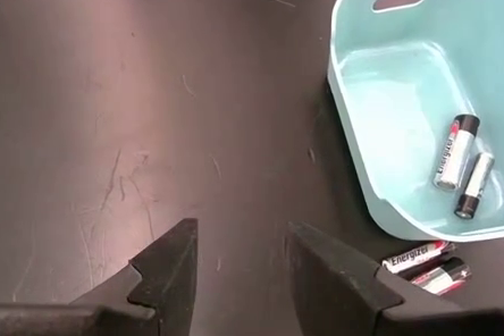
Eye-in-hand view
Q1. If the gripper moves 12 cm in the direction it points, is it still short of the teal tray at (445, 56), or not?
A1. yep

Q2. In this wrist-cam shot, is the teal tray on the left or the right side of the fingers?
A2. right

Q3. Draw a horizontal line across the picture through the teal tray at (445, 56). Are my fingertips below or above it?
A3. below

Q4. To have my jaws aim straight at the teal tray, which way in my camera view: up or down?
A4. up

